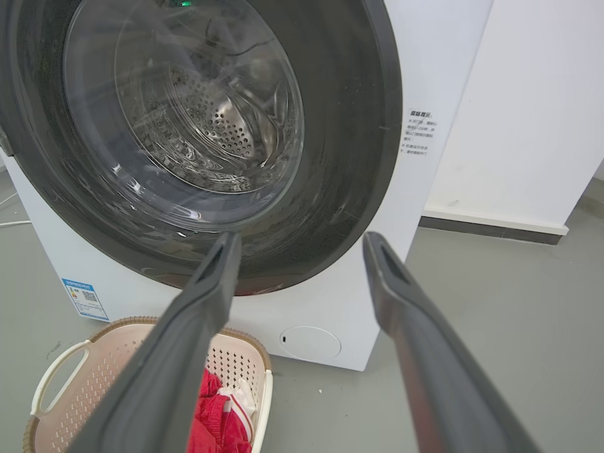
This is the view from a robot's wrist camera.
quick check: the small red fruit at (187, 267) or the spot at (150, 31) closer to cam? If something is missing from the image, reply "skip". skip
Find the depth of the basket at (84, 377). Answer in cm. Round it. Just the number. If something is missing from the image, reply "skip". 48
